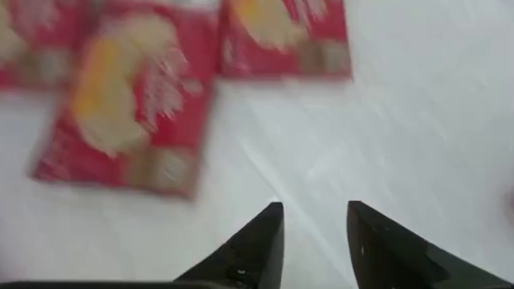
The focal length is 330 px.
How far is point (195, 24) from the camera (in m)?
0.250
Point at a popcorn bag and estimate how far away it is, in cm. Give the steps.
Location: (131, 124)
Edges: (74, 85), (208, 111)
Span in the image = √((208 − 74)² + (111 − 85)²) = 136 px
Actual span ≈ 9.6 cm
Depth = focal length × actual span ÷ span in the image = 330 × 9.6 ÷ 136 = 23.3 cm
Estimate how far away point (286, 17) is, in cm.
26.0
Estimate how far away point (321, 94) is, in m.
0.251
